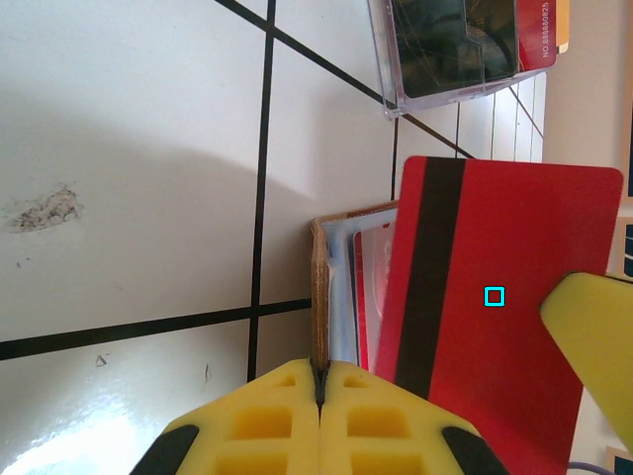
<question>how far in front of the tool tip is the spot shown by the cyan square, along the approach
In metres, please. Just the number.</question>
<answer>0.019</answer>
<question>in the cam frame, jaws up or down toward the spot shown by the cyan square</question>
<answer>up</answer>
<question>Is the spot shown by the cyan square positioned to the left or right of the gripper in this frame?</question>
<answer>right</answer>
